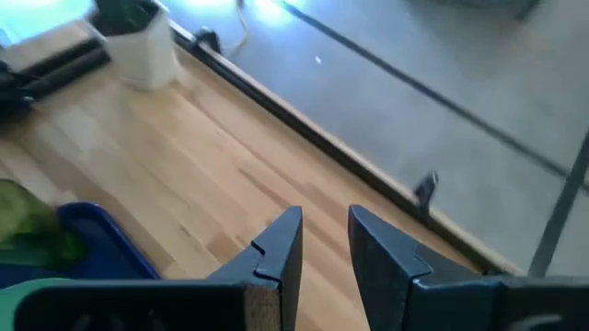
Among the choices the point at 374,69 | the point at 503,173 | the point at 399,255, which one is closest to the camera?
the point at 399,255

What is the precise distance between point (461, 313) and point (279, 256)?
1.43 inches

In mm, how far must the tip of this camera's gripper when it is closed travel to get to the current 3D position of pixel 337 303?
403

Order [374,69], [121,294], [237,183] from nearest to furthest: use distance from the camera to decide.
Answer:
1. [121,294]
2. [237,183]
3. [374,69]

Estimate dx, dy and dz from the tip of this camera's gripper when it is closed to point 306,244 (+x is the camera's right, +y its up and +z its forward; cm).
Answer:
(0.1, -11.1, 39.3)

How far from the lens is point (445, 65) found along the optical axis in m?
2.056

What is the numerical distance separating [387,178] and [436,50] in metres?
1.972

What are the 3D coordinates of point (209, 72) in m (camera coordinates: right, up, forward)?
(-0.204, 0.216, 0.677)

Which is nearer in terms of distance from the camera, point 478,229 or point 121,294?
point 121,294

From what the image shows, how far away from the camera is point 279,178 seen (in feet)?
1.829

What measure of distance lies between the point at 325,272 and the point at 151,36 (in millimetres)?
511

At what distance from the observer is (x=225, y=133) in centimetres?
59.8

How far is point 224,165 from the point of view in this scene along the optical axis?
1.843ft

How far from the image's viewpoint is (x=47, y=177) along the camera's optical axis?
522 mm

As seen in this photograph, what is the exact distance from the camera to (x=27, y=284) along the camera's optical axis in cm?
40.3

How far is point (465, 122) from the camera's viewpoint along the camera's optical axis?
1808 mm

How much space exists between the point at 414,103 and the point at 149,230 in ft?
5.715

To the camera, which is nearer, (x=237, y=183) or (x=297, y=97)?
(x=237, y=183)

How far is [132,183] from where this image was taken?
0.530 metres

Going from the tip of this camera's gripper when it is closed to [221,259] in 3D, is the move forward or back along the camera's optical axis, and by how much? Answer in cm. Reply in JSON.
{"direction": "forward", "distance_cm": 37.0}

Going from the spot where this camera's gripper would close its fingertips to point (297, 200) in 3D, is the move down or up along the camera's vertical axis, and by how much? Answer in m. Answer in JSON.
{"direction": "down", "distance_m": 0.043}

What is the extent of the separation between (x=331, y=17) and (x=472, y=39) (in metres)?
1.075

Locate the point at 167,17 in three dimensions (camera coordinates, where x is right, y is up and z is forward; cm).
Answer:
(-25.0, 28.4, 56.3)

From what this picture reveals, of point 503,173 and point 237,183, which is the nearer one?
point 237,183

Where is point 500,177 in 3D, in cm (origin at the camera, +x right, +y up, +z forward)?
(110.4, -6.1, 162.7)

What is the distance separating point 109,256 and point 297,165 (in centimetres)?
34.5

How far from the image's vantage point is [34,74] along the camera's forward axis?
2.004 ft
